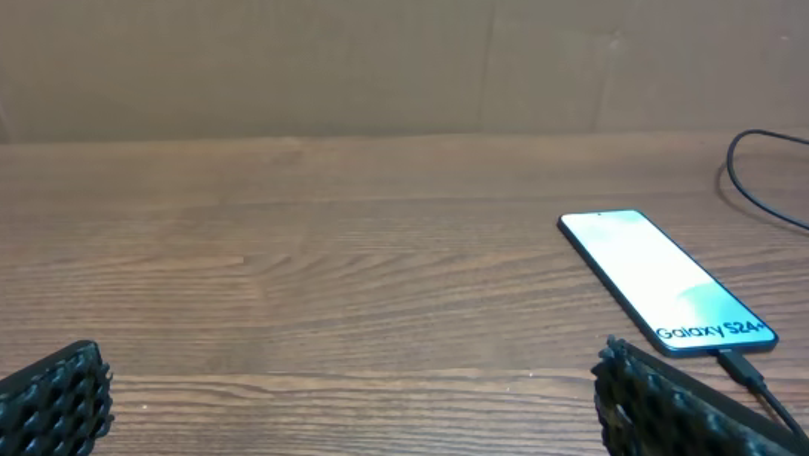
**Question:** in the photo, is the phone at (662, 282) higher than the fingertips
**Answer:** Yes.

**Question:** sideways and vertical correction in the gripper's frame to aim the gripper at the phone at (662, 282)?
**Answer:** The alignment correction needed for the phone at (662, 282) in the gripper's own frame is 0.234 m to the right and 0.135 m down.

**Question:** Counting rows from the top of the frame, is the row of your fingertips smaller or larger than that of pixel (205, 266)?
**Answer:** The row number is larger for the fingertips.

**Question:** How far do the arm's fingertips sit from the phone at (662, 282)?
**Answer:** The straight-line distance between the gripper tips and the phone at (662, 282) is 0.345 m.

